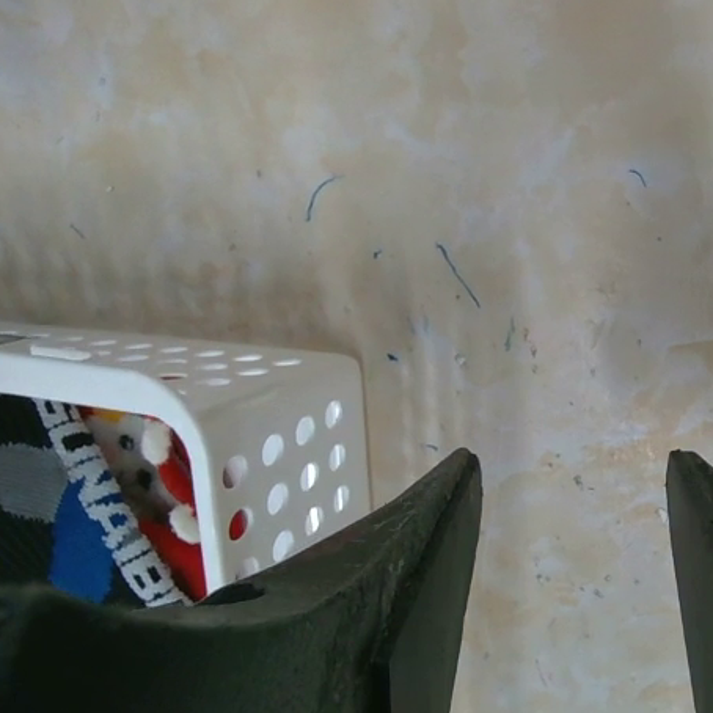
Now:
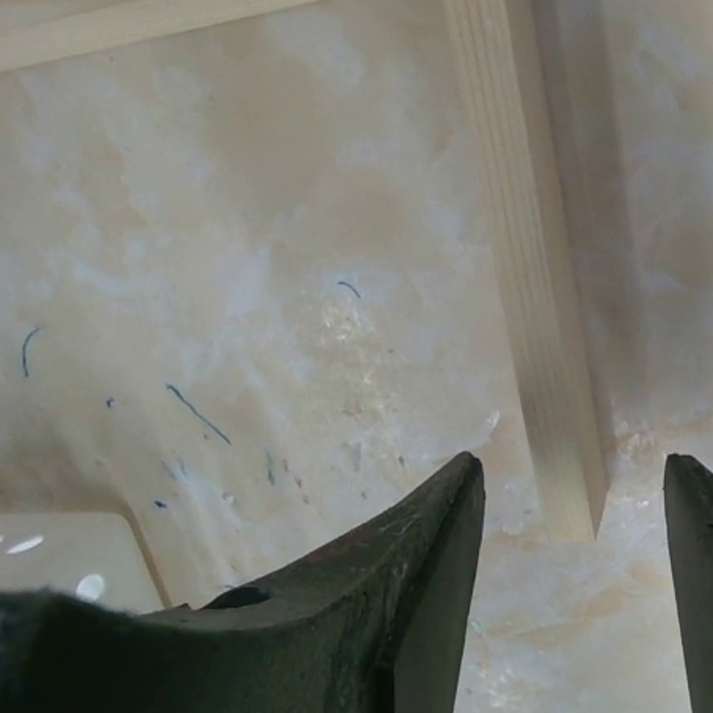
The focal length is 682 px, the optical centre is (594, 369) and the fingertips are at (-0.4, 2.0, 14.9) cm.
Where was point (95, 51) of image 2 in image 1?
out of view
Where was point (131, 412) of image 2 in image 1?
[394, 265]
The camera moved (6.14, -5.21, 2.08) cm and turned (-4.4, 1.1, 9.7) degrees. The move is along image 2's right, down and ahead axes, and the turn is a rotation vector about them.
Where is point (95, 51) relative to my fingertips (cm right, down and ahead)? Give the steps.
Match in image 1: out of view, so can't triangulate
Depth ≈ 16.4 cm
Right of the camera ≈ -12.2 cm
Down from the camera ≈ -7.8 cm
From the fingertips = (right, down, depth) − fingertips = (-12.2, -7.8, 16.4) − (-0.4, 2.0, 14.9) = (-11.8, -9.8, 1.5) cm
Between the fingers? no
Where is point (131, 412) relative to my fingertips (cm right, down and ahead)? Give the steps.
Match in image 1: (394, 265)
Lens distortion: small
With the camera's turn undone = (394, 265) rotated by (4.4, -1.1, -9.7) degrees = (358, 247)
Shift in x = 358 − 131 = 227 px
Pixels from centre = 358 − 594 = -236 px
Depth = (focal length × move right − pixels from centre × move ahead) / shift = (682 × 6.14 − (-236) × 2.08) / 227 = (4187.48 − (-490.88)) / 227 = 4678.36 / 227 = 20.6 cm
Right of the camera ≈ -14.2 cm
Down from the camera ≈ 1.3 cm
From the fingertips = (right, down, depth) − fingertips = (-14.2, 1.3, 20.6) − (-0.4, 2.0, 14.9) = (-13.8, -0.7, 5.7) cm
Between the fingers? no
